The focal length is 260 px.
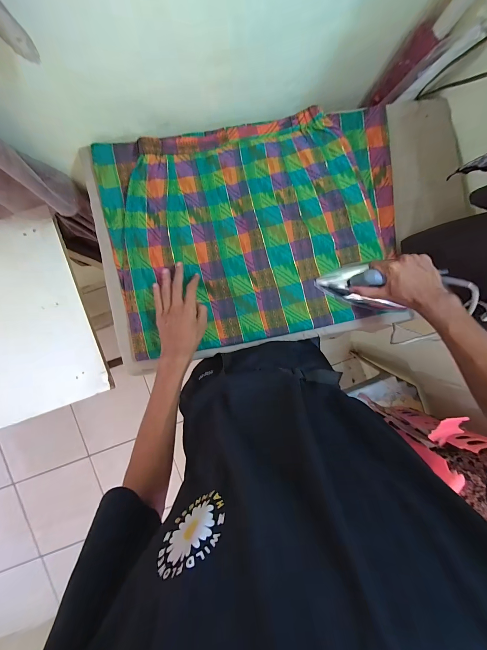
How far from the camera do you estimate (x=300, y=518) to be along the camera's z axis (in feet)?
0.62

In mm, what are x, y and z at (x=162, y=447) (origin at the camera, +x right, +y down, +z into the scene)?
(-127, 192, 408)

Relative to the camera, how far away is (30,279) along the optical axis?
0.73 m

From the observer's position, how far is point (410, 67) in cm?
55.0

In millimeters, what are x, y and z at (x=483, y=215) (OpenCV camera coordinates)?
(394, -179, 425)

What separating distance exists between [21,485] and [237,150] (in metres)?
1.90

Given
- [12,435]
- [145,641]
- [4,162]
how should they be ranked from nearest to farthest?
[145,641] < [4,162] < [12,435]

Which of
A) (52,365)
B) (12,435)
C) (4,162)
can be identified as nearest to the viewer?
(4,162)

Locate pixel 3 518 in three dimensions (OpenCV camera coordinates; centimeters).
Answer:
(-127.5, 103.0, 138.1)

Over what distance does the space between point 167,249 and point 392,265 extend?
16.56 inches

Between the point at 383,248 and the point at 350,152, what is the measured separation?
0.21 m

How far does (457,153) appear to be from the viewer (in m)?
0.56

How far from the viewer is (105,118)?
0.51 m

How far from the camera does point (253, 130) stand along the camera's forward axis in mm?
534

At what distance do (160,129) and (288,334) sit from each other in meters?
0.51

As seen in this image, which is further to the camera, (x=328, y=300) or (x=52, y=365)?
(x=52, y=365)

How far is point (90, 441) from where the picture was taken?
4.478 feet

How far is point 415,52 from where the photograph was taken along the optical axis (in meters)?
0.53

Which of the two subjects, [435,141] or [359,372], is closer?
[435,141]

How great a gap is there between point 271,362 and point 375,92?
71.1 cm

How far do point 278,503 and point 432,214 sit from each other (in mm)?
630

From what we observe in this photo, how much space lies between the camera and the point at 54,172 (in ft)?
1.74

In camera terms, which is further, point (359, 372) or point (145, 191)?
point (359, 372)
